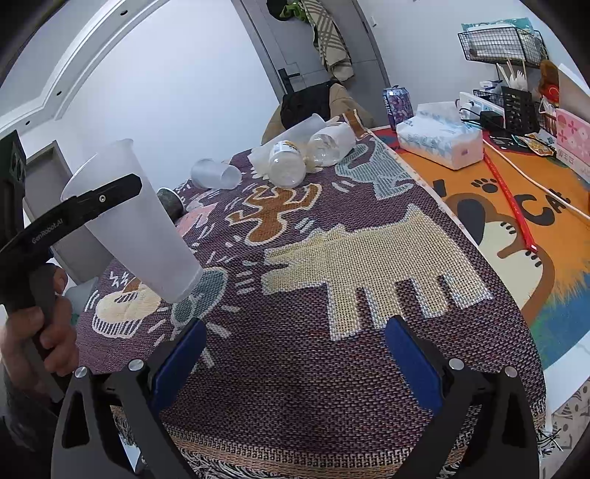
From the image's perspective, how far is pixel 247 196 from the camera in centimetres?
41.4

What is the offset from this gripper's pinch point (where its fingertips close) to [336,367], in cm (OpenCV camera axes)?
(2.6, 3.9, 0.4)

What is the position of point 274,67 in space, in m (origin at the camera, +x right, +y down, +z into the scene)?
(-0.155, -1.397, 1.280)

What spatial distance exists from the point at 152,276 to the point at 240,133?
5.938 ft

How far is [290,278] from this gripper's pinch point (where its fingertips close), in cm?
8.2

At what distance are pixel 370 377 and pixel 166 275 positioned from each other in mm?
185

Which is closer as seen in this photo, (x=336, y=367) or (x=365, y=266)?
(x=336, y=367)

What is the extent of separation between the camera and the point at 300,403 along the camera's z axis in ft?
0.401

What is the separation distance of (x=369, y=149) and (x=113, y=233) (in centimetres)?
42.6

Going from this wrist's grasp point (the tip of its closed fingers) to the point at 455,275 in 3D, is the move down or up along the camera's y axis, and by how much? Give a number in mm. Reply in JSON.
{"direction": "up", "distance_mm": 20}

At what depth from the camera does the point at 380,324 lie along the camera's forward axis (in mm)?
144

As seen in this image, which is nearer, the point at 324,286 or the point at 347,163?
the point at 324,286

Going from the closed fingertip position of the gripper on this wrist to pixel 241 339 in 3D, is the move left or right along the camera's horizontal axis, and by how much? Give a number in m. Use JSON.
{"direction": "left", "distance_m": 0.046}

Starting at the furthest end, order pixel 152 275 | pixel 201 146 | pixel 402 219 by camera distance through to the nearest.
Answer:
1. pixel 201 146
2. pixel 402 219
3. pixel 152 275

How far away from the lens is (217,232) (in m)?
0.332

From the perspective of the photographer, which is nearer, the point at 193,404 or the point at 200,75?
the point at 193,404

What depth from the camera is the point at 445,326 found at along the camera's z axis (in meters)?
0.121

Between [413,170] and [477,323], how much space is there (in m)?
0.250

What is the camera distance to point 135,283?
330 mm

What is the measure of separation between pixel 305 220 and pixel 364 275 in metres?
0.121

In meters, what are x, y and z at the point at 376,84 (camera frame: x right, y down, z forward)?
(0.637, -1.309, 1.317)

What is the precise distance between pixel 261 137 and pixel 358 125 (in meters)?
1.405

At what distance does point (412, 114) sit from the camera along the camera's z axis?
401 mm

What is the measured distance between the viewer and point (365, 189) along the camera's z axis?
0.924ft

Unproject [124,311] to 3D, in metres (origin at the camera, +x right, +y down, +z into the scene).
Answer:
(-0.270, 0.094, 0.276)

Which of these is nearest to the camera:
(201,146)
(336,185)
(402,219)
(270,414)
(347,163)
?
(270,414)

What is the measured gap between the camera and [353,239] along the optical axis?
0.214 metres
